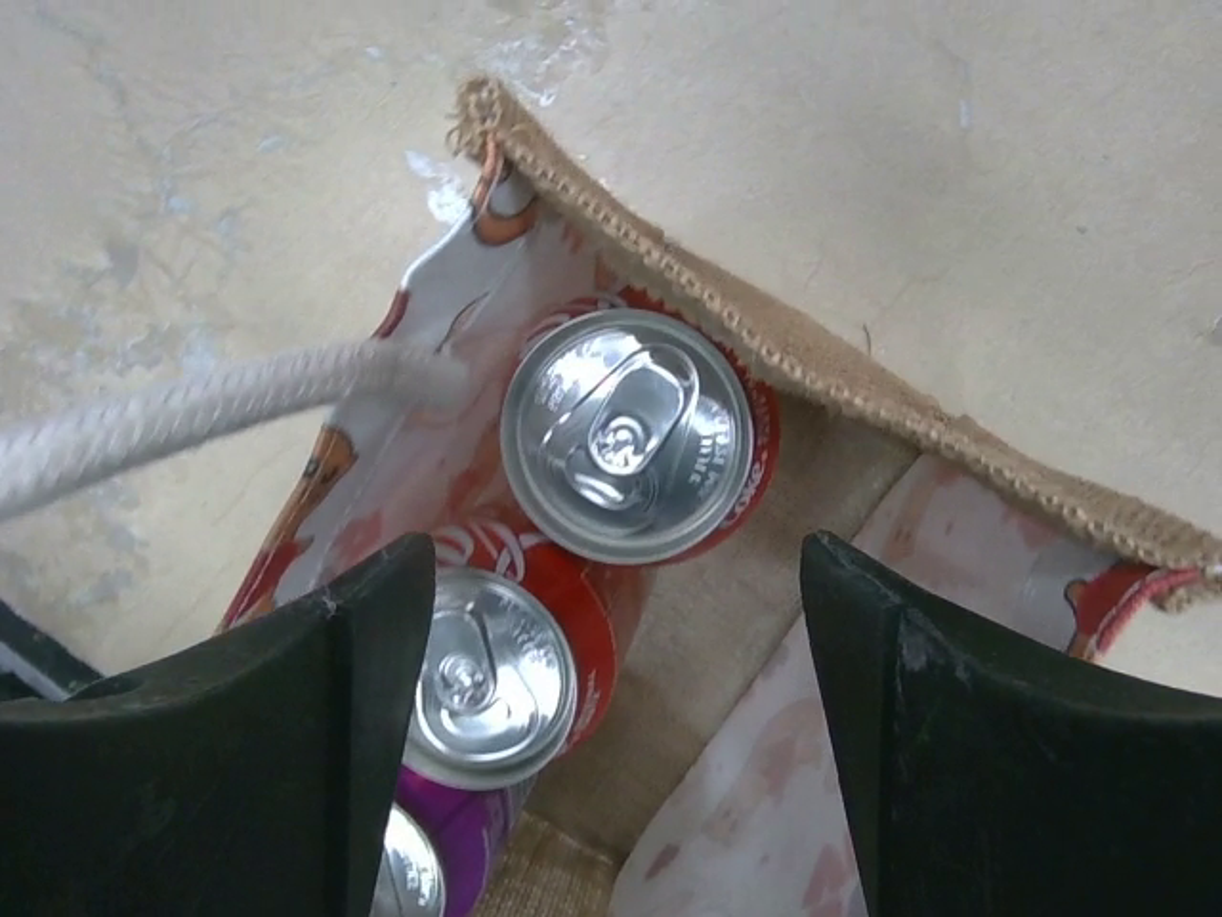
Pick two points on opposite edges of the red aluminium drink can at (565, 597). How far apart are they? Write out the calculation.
Real size ≈ 5.0 cm
Edge pixels: (503, 506), (618, 675)
Apparent size = √((618 − 503)² + (675 − 506)²) = 204 px
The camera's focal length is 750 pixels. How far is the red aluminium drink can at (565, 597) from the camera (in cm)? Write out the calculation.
Depth = focal length × real size ÷ apparent size = 750 × 5.0 ÷ 204 = 18.4 cm
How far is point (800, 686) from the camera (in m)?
0.242
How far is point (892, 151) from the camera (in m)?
0.248
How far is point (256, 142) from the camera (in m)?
0.282
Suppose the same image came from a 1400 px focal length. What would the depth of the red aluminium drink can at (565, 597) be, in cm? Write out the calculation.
Depth = focal length × real size ÷ apparent size = 1400 × 5.0 ÷ 204 = 34.3 cm
